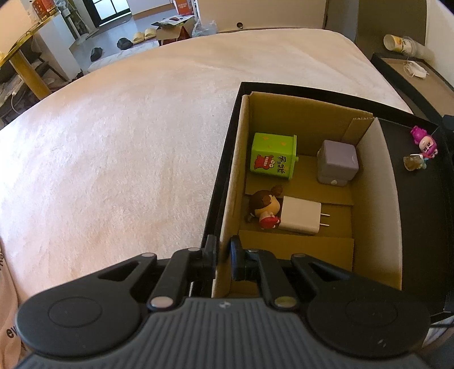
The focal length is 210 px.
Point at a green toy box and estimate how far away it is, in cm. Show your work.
Position in the image: (272, 157)
Edge pixels: (250, 152), (296, 158)
Size in the image = sqrt((296 - 250)**2 + (158 - 152)**2) = 46 px
Real size ~ 4.9 cm
Distance from the camera = focal length * real size / size in the image = 210 * 4.9 / 46 = 22.4 cm
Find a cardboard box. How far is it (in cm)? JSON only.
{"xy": [235, 176], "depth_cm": 16.1}
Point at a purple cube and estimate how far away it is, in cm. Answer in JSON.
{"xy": [337, 163], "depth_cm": 21.0}
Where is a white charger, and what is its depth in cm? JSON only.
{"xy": [300, 215], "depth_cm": 21.7}
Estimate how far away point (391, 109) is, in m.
0.26
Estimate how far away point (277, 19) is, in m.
1.09
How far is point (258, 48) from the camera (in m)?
0.40
